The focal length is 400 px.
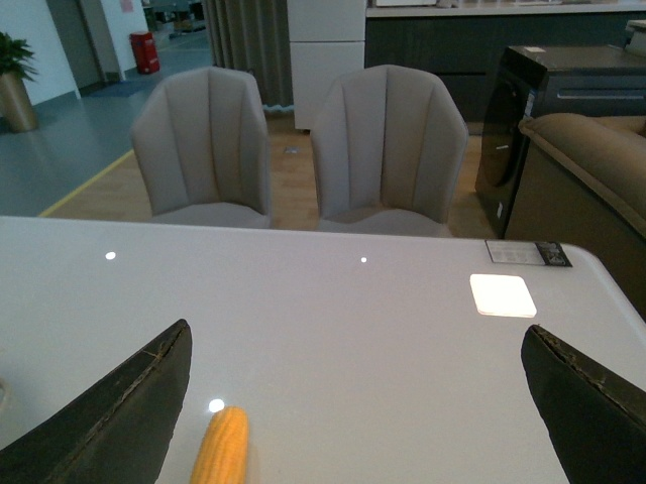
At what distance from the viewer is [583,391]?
79mm

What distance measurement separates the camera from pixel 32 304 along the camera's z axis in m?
0.64

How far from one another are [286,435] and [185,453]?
107 millimetres

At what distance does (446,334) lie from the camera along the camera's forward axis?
22.80 inches

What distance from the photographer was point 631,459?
6.9 cm

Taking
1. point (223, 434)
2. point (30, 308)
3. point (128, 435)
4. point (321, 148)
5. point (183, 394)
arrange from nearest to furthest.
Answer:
point (128, 435), point (183, 394), point (223, 434), point (30, 308), point (321, 148)

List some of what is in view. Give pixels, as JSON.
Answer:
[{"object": "dark appliance", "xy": [565, 91]}]

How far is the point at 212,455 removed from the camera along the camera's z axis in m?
0.37

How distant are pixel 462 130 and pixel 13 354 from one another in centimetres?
111.3

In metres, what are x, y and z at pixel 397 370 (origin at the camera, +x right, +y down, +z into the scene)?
(0.096, 0.162, 0.523)

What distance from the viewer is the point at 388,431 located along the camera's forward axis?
1.472ft

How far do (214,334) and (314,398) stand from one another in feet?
0.60

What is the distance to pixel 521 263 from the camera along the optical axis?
0.72 meters

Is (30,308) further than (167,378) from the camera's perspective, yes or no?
Yes

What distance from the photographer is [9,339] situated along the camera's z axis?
0.57 m

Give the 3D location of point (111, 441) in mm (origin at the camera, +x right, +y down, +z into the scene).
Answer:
(-36, 33, 68)

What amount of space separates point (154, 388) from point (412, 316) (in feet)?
1.85

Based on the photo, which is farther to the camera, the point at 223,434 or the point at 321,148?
the point at 321,148
